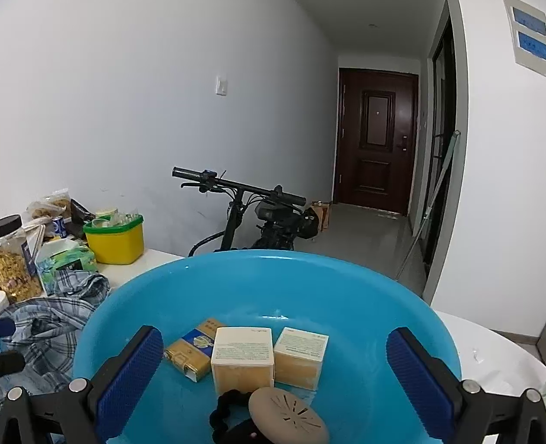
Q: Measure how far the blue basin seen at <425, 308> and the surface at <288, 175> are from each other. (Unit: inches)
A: About 85.8 inches apart.
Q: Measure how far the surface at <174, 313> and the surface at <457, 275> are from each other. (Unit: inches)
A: About 58.0 inches apart.
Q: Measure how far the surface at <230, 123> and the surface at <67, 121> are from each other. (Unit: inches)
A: About 37.1 inches apart.
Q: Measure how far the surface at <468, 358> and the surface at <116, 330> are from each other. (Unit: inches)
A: About 17.8 inches apart.
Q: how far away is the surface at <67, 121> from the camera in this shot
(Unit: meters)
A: It's roughly 0.595 meters from the lens.
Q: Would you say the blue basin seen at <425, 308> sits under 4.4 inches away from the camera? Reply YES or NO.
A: NO.
